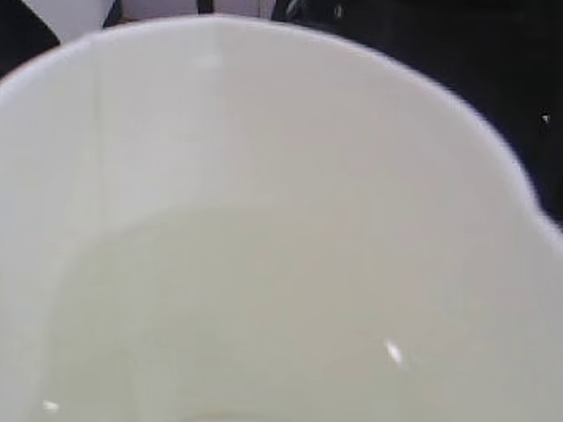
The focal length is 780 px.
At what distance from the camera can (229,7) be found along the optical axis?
2043 mm

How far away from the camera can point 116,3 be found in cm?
197.8

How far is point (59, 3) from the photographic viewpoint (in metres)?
1.515

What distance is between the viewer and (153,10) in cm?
204.6
